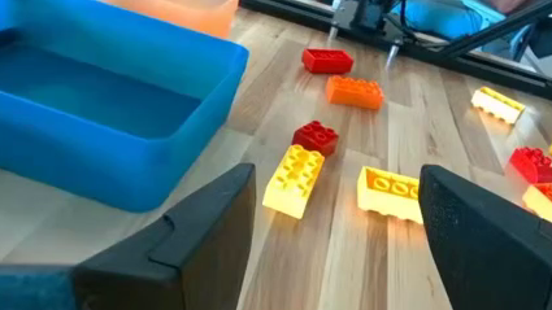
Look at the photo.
the yellow block at (291, 184) measured width (inches): 1.3
